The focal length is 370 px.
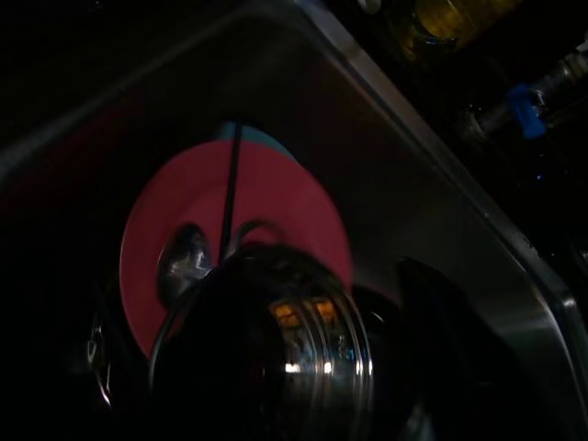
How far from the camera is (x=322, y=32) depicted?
35.0 cm

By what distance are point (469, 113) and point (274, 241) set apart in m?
0.280

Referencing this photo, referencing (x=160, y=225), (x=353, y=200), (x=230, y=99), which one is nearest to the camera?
(x=160, y=225)

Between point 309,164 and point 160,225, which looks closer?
point 160,225

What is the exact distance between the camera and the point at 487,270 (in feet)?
1.486

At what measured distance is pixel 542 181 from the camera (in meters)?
0.494

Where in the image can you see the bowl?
(266, 339)

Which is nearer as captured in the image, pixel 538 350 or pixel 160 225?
pixel 160 225

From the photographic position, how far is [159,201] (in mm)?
256

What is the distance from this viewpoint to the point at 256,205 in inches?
12.82

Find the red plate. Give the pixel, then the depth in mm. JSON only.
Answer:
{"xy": [248, 211], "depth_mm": 317}

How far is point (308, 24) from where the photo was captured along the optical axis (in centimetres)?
34.3

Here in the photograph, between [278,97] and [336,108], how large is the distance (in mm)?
59

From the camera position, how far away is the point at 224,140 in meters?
0.318

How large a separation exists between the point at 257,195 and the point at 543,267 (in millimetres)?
377

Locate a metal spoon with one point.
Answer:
[184,258]

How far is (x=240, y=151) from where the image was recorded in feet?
1.077

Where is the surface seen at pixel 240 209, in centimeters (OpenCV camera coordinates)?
(-4.5, -0.3, 31.2)

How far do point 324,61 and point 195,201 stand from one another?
0.186m

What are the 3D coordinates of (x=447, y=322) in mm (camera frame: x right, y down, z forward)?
(33, 24, 80)
